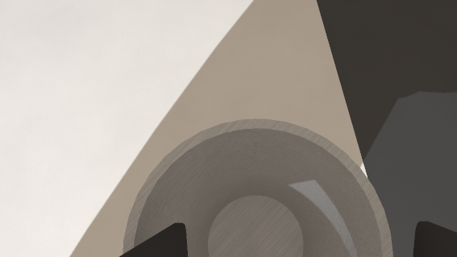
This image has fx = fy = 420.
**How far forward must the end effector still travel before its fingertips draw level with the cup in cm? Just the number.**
7.6

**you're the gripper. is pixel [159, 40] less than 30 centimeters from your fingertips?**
yes

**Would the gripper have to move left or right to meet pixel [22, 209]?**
left

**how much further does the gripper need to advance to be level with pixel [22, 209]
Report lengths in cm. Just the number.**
8.1

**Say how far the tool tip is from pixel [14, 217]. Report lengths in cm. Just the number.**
16.0

